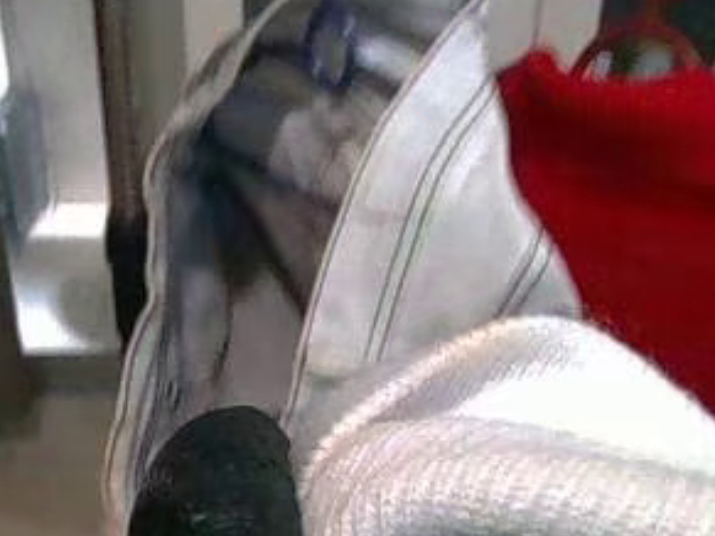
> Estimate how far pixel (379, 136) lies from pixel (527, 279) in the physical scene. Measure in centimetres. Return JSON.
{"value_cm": 9.2}
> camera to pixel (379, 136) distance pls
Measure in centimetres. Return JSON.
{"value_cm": 46.6}
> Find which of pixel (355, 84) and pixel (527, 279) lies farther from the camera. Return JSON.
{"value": "pixel (355, 84)"}
